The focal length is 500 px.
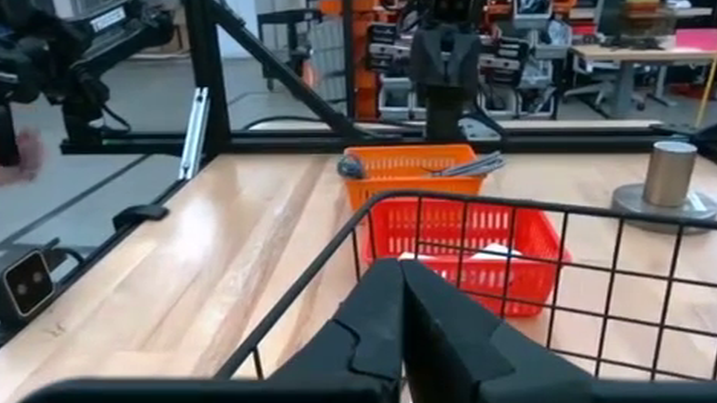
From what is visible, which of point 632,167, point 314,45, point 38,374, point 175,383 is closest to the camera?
point 175,383

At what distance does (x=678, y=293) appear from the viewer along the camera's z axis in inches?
15.97

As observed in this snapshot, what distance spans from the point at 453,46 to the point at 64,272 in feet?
1.537

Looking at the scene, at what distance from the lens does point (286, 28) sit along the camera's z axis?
3.534m

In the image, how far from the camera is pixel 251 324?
1.270 ft

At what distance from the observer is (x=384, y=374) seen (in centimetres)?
5.8

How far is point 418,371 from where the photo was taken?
85 mm

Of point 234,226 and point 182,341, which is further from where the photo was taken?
point 234,226

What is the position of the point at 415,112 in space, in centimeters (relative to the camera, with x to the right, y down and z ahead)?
(25.8, -41.0, 226.8)

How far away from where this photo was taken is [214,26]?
710 mm

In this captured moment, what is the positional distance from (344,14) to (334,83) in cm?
39.1

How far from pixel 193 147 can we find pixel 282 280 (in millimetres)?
348

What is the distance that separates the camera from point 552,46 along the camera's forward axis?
2025mm

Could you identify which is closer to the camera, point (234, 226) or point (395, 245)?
point (395, 245)

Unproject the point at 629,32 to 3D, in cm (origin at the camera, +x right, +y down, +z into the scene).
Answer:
(119.7, -74.8, 218.7)

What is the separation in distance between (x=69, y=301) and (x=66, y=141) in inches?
19.32

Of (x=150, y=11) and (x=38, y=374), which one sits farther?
(x=150, y=11)

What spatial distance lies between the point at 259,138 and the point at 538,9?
67.28 inches

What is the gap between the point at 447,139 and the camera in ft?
2.410

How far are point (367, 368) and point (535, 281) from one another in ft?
1.124

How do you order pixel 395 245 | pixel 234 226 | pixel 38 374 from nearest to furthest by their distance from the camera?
pixel 38 374
pixel 395 245
pixel 234 226

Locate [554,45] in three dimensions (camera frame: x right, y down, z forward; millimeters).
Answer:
(801, -642, 2026)

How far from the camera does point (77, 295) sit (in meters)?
0.432
